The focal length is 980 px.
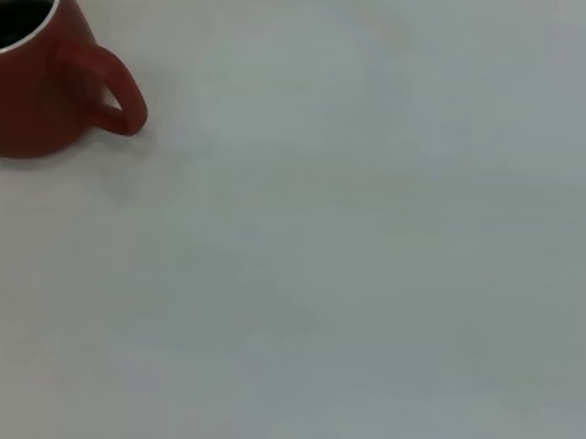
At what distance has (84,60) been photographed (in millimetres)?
524

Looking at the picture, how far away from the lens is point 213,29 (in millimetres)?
628

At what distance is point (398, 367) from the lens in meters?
0.508

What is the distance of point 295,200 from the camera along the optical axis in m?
0.563

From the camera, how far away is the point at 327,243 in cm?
54.7

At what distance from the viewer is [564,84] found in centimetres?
60.2

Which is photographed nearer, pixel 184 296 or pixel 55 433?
pixel 55 433

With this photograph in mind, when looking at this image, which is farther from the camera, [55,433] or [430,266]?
[430,266]

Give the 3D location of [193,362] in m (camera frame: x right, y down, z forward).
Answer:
(-0.052, 0.075, 0.512)

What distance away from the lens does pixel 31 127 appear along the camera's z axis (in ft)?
1.811

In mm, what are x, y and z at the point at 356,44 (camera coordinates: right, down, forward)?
(40, -111, 621)

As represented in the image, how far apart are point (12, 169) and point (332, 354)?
218mm

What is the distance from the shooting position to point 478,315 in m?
0.523

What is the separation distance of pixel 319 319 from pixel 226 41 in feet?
0.663

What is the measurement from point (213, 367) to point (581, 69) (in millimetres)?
296

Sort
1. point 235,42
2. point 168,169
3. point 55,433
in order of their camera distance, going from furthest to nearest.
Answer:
point 235,42, point 168,169, point 55,433

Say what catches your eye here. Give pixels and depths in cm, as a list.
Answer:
- cup (18,100): 53.0 cm

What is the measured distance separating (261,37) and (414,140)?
0.122 m
